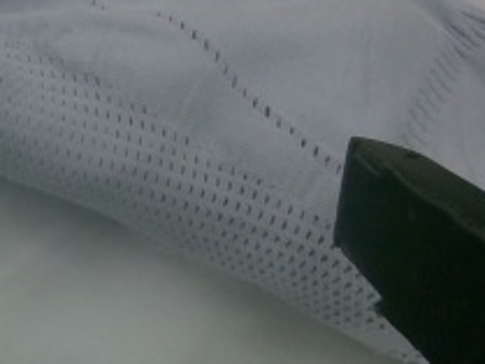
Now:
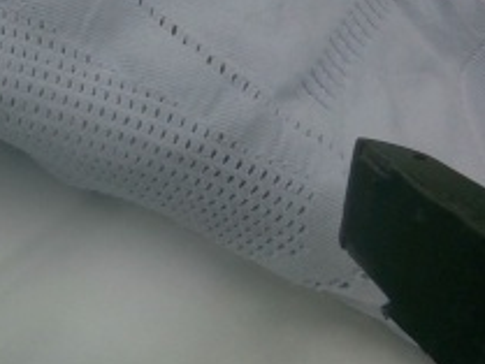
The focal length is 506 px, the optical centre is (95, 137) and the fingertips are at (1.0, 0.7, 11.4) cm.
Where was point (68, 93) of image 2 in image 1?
[170, 176]
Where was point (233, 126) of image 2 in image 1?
[328, 209]
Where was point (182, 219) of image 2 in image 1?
[271, 290]
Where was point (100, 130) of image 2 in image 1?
[201, 211]
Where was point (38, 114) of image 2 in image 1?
[142, 196]
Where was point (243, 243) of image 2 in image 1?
[330, 314]
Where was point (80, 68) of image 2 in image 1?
[180, 150]
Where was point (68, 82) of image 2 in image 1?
[170, 164]
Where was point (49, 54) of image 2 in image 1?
[152, 137]
